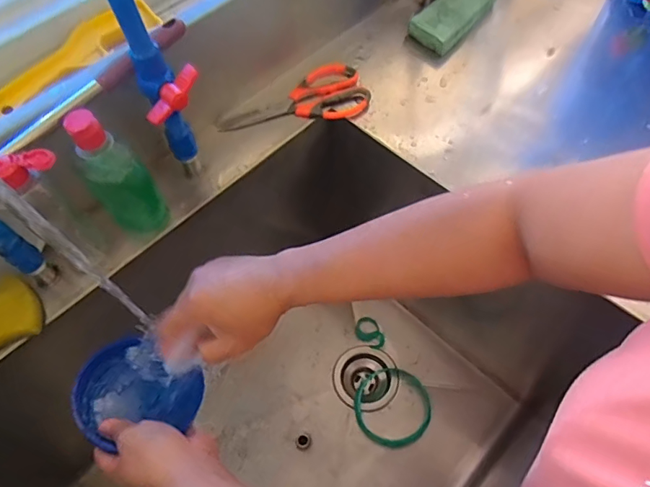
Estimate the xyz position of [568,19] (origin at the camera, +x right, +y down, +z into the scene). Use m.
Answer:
(0.378, -0.348, 0.745)

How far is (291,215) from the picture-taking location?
1.037m

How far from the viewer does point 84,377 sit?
48.1 centimetres

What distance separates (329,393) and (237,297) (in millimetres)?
487

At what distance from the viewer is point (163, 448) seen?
410mm

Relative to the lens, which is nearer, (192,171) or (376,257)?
(376,257)

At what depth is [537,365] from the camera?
0.814 m

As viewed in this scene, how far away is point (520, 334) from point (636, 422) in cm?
64.1

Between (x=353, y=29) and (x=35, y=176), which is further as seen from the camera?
(x=353, y=29)

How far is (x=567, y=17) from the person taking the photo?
748 mm

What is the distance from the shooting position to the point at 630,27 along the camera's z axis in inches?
29.65

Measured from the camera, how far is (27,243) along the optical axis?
47.7cm

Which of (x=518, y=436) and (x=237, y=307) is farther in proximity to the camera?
(x=518, y=436)

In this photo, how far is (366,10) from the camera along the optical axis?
73.1cm

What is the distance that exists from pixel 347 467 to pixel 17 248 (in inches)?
24.16

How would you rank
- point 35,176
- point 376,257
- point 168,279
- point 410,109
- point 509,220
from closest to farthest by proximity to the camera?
point 509,220
point 376,257
point 35,176
point 410,109
point 168,279

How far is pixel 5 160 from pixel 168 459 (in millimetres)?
291

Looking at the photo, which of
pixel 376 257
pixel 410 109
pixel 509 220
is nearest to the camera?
pixel 509 220

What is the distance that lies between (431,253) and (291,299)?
12.5 centimetres

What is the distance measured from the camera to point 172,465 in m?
0.397

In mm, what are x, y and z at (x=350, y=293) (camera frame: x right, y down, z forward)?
(21, 42, 403)

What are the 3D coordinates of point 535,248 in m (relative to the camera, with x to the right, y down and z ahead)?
(0.145, 0.003, 0.330)

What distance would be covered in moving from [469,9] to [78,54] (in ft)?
1.772
